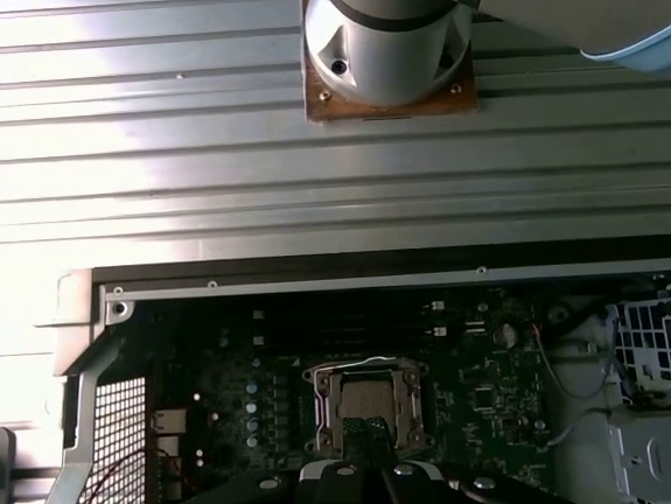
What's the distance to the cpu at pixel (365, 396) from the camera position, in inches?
14.2 in.
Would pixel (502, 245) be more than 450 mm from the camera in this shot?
Nope.
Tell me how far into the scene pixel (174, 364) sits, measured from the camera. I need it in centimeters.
37.5 cm.
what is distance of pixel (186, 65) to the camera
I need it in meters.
0.452 m.
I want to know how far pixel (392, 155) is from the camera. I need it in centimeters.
42.8 cm.
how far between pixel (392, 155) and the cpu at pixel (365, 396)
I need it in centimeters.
21.5 cm.
